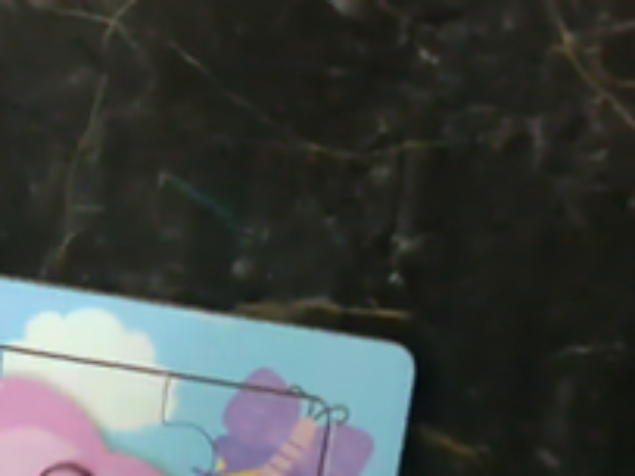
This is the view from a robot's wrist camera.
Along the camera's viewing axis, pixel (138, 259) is 25.6 cm out.
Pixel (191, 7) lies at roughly 25.5 cm from the camera.
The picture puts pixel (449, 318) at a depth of 26.4 cm.
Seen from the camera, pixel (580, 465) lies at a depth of 26.8 cm.
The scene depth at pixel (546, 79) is 26.3 cm.
